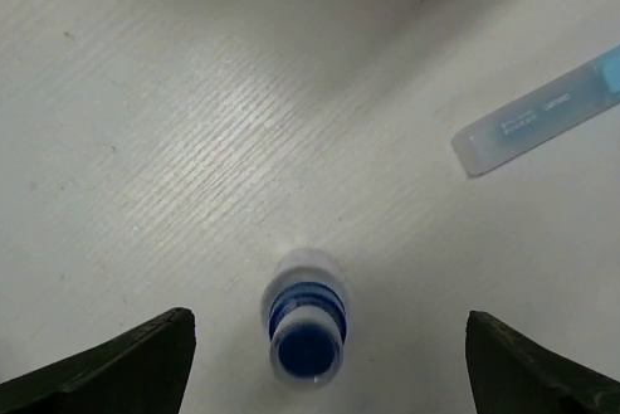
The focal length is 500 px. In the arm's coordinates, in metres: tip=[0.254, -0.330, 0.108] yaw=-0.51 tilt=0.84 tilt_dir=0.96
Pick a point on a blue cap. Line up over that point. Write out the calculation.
Blue cap: pixel (307, 331)
Where the gripper would land: (327, 322)
Error right in the image ≈ -0.007 m
Error up in the image ≈ 0.003 m
Image right, in the arm's axes = (cos(yaw), sin(yaw)) = (cos(-0.51), sin(-0.51)) = (0.873, -0.488)
Image up, in the arm's axes = (-sin(yaw), cos(yaw)) = (0.488, 0.873)
Move = error right × image right + error up × image up = -0.007 × (0.873, -0.488) + 0.003 × (0.488, 0.873) = (-0.005, 0.006) m
Target = tip + move = (0.254, -0.330) + (-0.005, 0.006) = (0.249, -0.324) m
Length of the move = √((-0.005)² + 0.006²) = 0.008 m
Lined up to begin with (within 0.02 m)? 0.008 < 0.02, so yes
